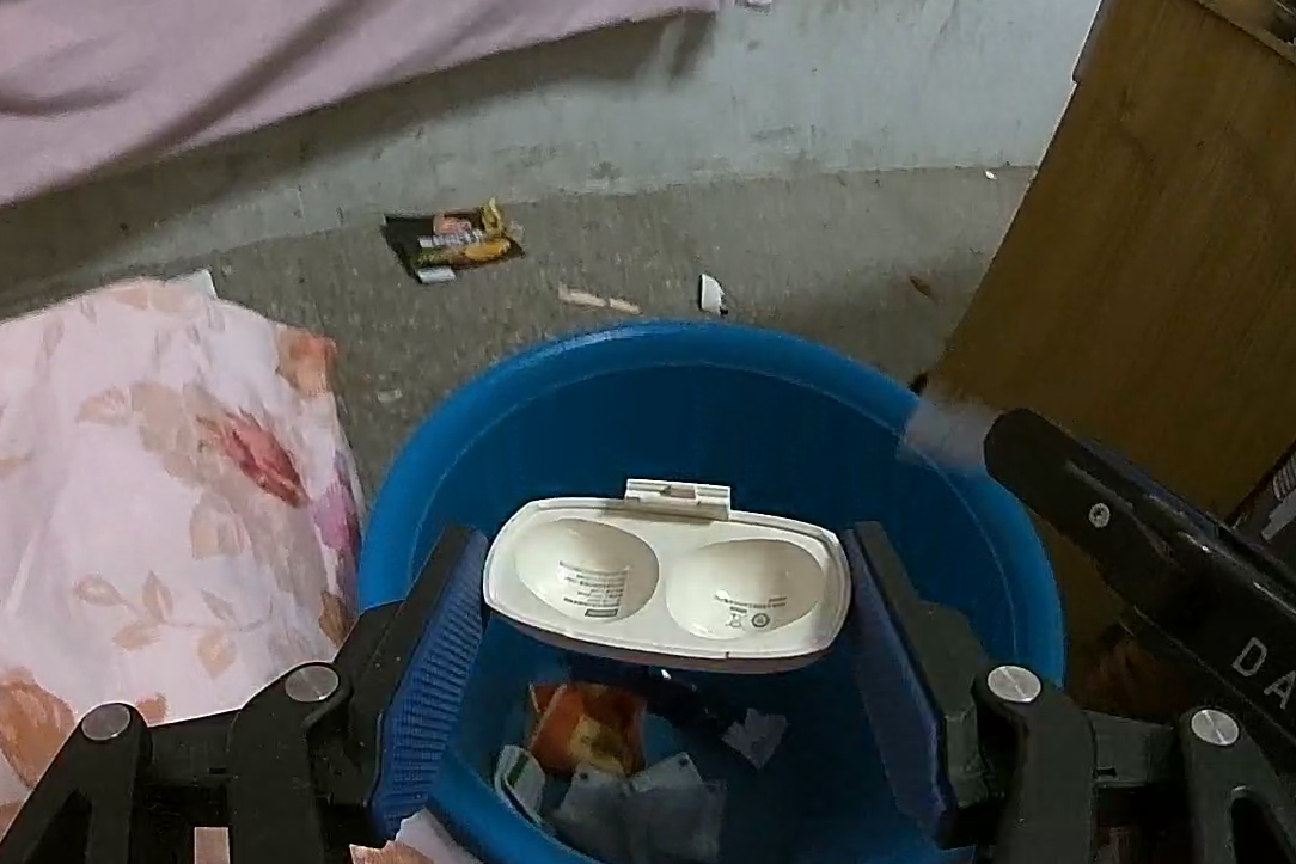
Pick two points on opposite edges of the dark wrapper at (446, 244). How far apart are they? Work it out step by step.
Real span ≈ 20.7 cm
Opposite edges: (392, 251), (517, 236)
Span in pixels = √((517 − 392)² + (251 − 236)²) = 126 px
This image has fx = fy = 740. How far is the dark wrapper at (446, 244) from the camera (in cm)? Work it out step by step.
Depth = focal length × real span ÷ span in pixels = 740 × 20.7 ÷ 126 = 121.6 cm
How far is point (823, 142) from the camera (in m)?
1.553
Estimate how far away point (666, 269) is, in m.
1.214
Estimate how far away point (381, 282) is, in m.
1.038
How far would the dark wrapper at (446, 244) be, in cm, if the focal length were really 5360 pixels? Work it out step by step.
Depth = focal length × real span ÷ span in pixels = 5360 × 20.7 ÷ 126 = 880.6 cm
